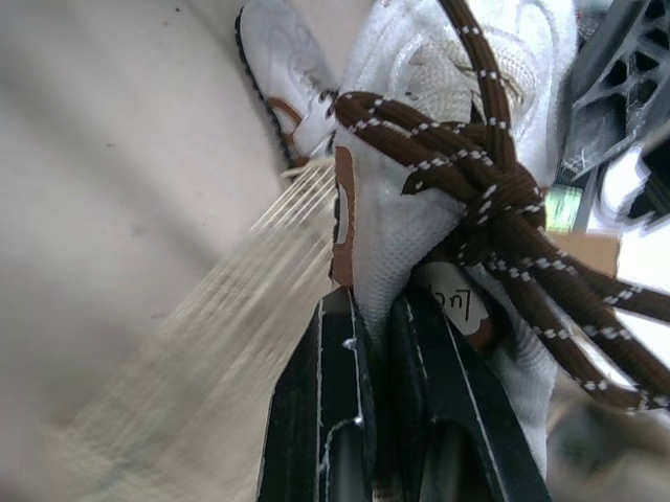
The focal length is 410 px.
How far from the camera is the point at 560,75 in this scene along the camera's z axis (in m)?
0.094

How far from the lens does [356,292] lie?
79mm

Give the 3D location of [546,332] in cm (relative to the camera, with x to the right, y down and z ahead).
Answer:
(3.5, 1.3, 6.7)

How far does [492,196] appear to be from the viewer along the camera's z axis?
0.207 feet

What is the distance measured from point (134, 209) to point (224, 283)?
8.3 centimetres

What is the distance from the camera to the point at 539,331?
6.8 cm

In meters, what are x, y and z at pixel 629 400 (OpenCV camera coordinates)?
(0.045, 0.022, 0.061)

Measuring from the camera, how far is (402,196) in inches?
2.65

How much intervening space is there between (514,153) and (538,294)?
2.3cm

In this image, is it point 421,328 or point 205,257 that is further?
point 205,257

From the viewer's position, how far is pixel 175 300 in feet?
0.935

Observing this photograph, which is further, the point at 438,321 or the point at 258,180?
the point at 258,180

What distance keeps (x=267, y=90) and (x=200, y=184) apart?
9.7cm

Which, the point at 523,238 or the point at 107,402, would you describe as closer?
the point at 523,238

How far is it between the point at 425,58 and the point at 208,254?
0.254m

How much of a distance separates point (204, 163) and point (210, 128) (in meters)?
0.028

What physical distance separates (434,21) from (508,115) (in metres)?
0.025

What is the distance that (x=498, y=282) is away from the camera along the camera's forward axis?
0.073 m

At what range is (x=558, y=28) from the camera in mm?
93

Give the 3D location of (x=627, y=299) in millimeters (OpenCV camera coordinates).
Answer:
(47, 7, 64)

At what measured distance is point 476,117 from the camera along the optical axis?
0.074 metres
